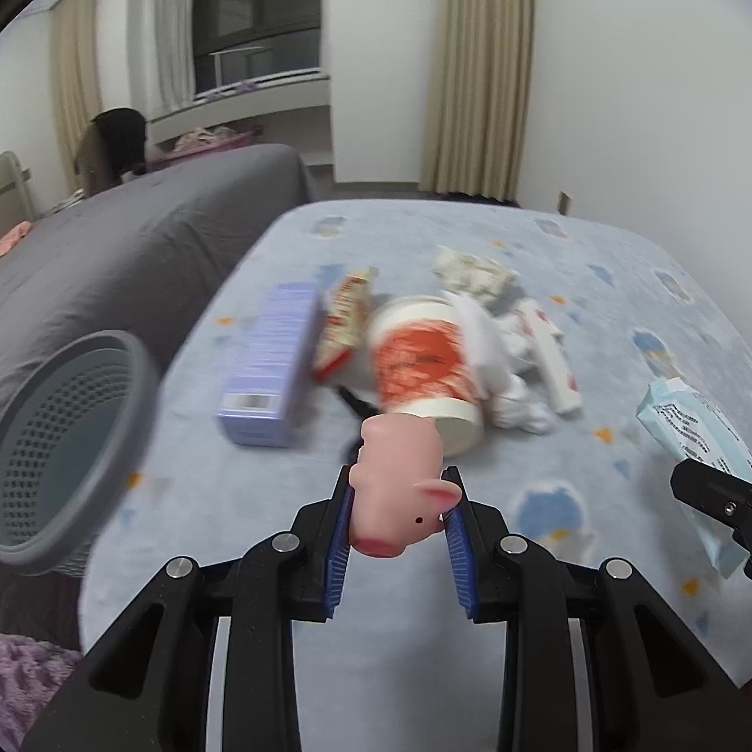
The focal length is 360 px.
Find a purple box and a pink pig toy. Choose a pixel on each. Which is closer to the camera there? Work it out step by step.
Purple box: at (269, 379), depth ≈ 21.7 cm
Pink pig toy: at (400, 491), depth ≈ 9.5 cm
Comparison: 9.5 < 21.7
Closer: pink pig toy
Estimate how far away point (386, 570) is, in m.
0.17
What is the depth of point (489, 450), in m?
0.22
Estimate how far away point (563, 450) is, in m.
0.22
